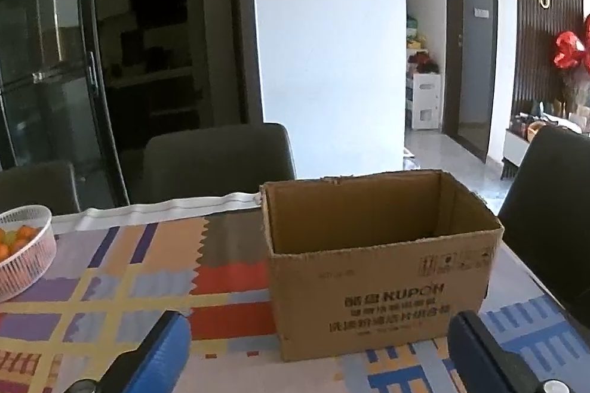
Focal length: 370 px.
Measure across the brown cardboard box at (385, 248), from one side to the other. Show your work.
True span ≈ 20.1 cm
Opposite edges: (378, 174), (394, 344)
Span in the image = √((394 − 378)² + (344 − 174)²) = 171 px
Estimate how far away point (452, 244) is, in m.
0.32
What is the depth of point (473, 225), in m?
0.39
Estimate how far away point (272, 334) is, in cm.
41.7
